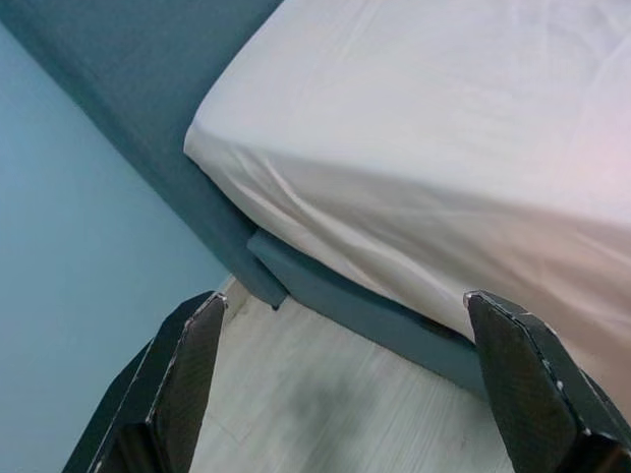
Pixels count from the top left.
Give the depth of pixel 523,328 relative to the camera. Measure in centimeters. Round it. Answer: 8 centimeters
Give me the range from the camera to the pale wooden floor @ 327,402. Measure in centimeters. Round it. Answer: 70 centimeters
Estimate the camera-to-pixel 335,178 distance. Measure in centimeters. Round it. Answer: 42 centimeters
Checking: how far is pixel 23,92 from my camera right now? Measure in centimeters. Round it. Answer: 48 centimeters
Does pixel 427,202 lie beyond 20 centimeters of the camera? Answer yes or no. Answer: Yes
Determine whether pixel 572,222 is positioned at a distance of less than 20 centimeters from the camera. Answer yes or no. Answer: No
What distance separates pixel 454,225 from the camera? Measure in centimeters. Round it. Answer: 34 centimeters
